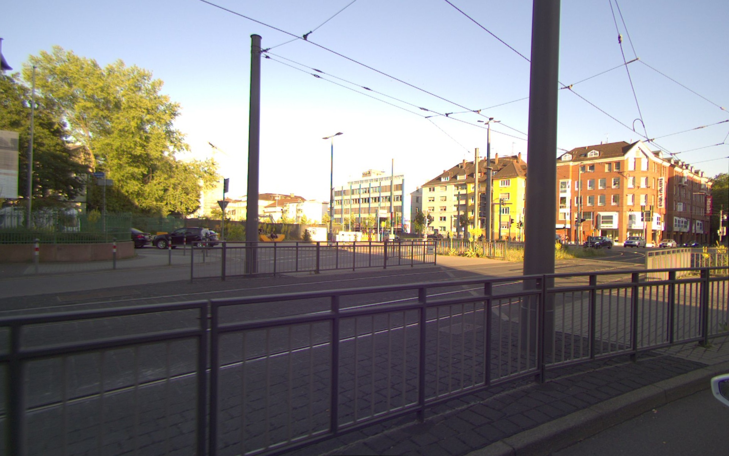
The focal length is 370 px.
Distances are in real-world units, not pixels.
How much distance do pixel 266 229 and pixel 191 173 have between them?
17.4 m

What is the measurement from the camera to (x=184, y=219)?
43.4 metres

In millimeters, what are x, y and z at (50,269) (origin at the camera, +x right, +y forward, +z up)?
(-9458, 11174, -1103)

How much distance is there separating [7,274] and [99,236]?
536cm

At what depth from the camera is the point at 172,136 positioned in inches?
2174

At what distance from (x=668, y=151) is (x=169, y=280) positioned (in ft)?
76.9

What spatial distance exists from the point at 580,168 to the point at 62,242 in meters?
87.5

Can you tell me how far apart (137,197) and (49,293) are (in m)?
51.5

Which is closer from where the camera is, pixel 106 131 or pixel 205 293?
pixel 205 293

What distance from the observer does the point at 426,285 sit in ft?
29.4

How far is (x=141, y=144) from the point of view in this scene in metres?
47.3

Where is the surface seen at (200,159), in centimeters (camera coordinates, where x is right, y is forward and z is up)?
(-2425, 5446, 995)

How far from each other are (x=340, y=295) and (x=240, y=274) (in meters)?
3.77

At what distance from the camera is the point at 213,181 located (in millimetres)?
57034

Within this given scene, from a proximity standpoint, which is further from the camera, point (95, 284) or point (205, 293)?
point (95, 284)

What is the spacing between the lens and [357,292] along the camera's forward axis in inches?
312

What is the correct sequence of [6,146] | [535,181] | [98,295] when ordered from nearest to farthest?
[535,181] < [98,295] < [6,146]

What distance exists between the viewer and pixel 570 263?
16.5 metres

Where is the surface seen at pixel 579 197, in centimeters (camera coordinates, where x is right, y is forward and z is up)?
(4488, 7884, 680)

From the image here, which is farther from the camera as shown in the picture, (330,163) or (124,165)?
(124,165)

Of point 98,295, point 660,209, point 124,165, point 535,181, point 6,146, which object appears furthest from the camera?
point 660,209

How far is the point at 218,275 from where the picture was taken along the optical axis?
939cm

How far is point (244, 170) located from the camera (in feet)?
33.5
